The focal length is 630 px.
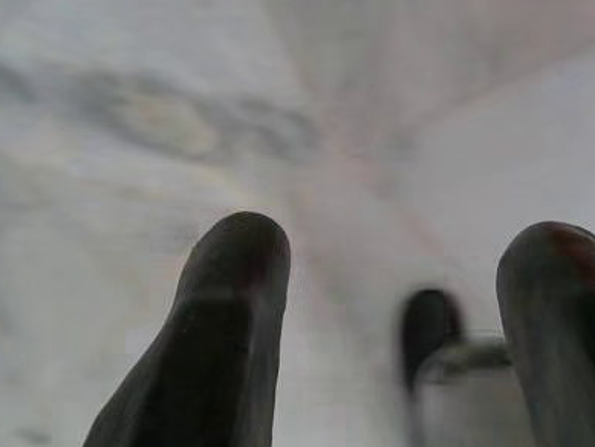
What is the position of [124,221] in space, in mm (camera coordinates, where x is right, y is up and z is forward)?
(-179, 2, 666)

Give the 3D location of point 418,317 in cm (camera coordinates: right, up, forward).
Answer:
(12.1, -9.5, 61.6)

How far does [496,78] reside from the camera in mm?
640

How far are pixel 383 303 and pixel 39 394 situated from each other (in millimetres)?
373

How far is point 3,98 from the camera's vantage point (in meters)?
0.721

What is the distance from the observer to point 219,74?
66.4 cm

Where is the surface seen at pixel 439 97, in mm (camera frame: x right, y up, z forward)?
(149, 132, 643)

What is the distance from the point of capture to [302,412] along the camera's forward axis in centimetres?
63.6

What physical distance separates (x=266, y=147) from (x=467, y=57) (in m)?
0.231

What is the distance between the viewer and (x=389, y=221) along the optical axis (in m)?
0.640

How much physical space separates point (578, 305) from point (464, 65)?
0.613 meters

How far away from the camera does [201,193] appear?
0.659 metres

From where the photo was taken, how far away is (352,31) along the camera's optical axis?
65.4 cm

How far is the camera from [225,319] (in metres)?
0.071

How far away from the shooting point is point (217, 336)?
6.8cm

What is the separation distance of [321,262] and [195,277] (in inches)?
22.16
